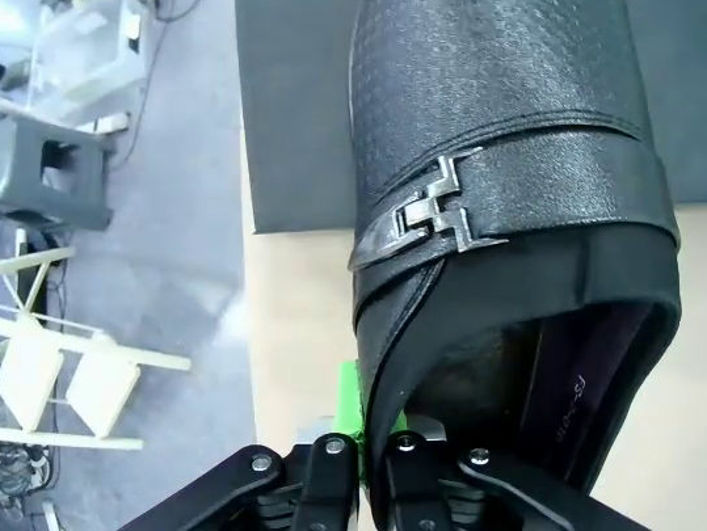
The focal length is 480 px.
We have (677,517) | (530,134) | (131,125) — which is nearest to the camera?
(530,134)

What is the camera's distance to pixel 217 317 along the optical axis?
1366mm

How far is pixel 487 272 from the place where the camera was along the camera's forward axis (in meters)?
0.089

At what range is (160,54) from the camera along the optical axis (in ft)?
4.791

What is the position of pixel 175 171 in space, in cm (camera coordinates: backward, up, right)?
(-142.0, 30.0, -56.8)

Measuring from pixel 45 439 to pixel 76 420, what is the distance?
41.0cm

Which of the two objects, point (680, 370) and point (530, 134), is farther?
point (680, 370)

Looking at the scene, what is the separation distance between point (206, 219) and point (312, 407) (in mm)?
1105

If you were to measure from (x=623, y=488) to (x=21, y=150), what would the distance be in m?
1.505

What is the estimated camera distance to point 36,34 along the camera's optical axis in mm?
1610

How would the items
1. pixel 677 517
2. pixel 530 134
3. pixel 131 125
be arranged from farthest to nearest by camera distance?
pixel 131 125 → pixel 677 517 → pixel 530 134

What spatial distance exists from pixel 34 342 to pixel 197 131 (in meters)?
0.808

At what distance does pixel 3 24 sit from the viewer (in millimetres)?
1708

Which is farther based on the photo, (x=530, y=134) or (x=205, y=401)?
(x=205, y=401)

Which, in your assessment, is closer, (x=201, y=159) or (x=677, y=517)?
(x=677, y=517)

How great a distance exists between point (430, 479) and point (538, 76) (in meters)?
0.088

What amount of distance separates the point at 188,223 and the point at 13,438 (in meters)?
0.864

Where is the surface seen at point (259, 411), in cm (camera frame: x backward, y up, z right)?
(-40.4, -13.0, -8.4)

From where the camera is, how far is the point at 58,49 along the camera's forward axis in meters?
1.451

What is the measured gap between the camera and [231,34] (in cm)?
139.0

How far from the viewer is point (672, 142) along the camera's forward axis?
0.871 feet

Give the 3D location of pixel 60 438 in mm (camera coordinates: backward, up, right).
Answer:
(-1201, -536, -902)

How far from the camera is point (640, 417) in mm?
323
